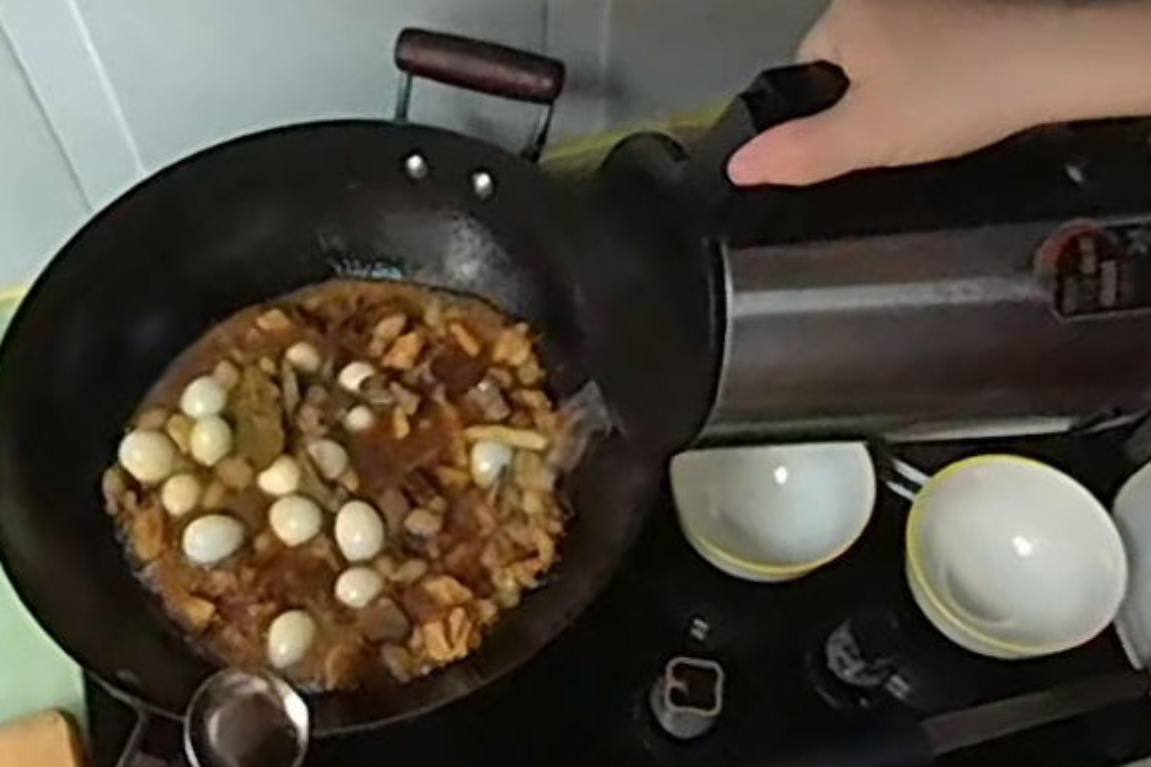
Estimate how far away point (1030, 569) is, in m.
0.67
